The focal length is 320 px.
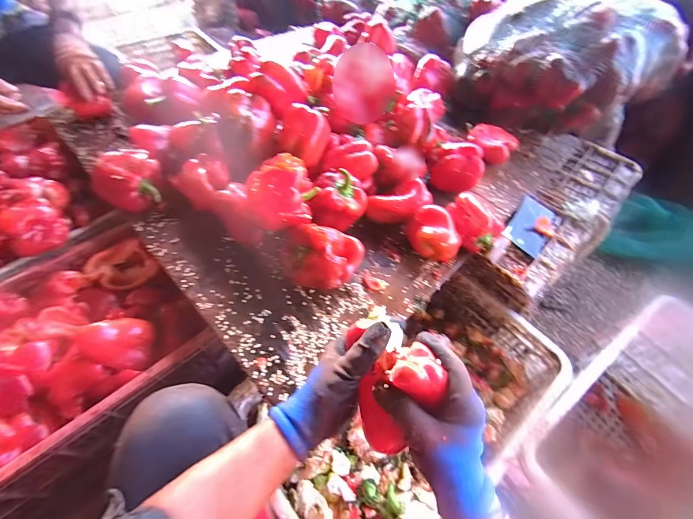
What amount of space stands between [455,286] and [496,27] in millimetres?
699

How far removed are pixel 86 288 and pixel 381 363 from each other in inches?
24.17

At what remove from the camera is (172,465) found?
0.980 ft

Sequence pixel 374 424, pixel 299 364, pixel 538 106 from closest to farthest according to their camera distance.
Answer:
pixel 374 424
pixel 299 364
pixel 538 106

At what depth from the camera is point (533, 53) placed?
72.2 centimetres

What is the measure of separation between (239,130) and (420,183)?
35.3 cm

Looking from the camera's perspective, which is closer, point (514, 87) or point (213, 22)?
point (514, 87)

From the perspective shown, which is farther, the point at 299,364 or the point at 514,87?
the point at 514,87

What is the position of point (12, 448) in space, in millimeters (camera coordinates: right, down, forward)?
(-484, 274, 460)

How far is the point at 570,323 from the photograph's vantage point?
3.055 feet

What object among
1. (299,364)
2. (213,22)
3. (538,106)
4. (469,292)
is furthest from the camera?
(213,22)

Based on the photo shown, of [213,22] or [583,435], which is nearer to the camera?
[583,435]

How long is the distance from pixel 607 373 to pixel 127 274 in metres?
1.187

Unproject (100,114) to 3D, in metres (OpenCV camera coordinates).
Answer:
(-0.601, -0.354, 0.778)

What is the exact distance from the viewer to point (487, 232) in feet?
1.825

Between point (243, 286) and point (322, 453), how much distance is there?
0.980 ft

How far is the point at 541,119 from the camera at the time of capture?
0.798 m

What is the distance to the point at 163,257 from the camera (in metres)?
0.565

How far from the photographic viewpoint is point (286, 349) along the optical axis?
0.480 metres

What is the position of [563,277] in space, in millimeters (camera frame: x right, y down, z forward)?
(692, 58, 1015)

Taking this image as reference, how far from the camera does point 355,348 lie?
1.100 feet

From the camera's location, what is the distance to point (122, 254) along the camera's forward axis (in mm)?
644

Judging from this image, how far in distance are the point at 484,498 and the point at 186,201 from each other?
65.5 centimetres
